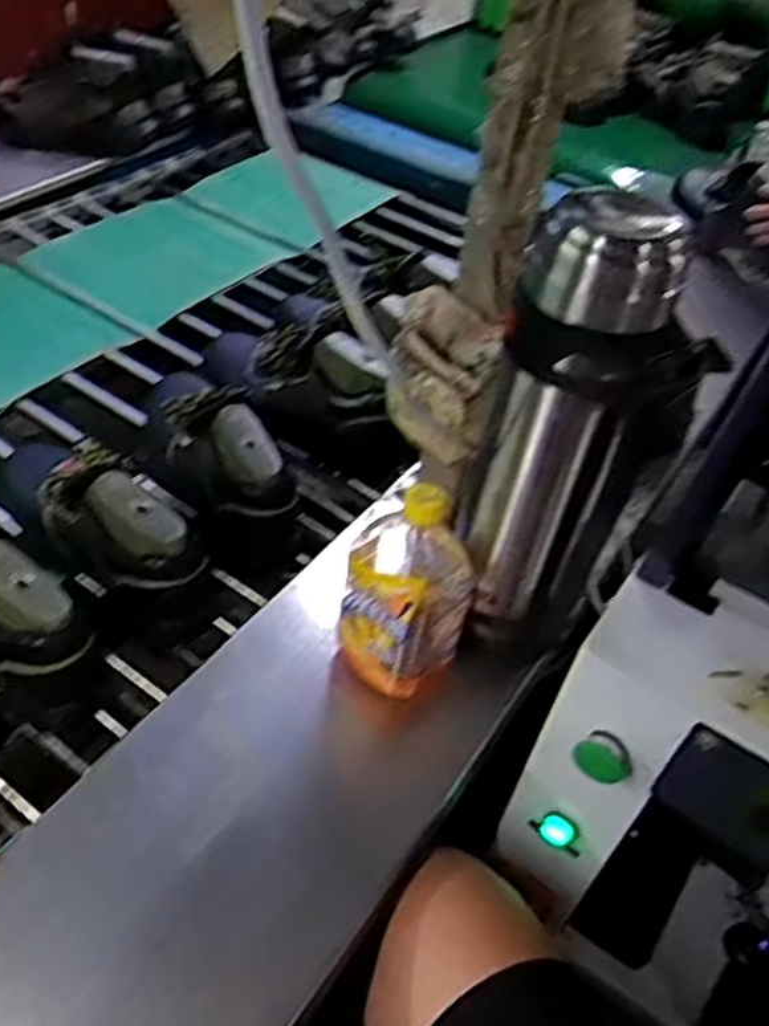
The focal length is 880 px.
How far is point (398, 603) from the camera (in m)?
0.675
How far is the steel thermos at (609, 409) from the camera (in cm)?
68.1
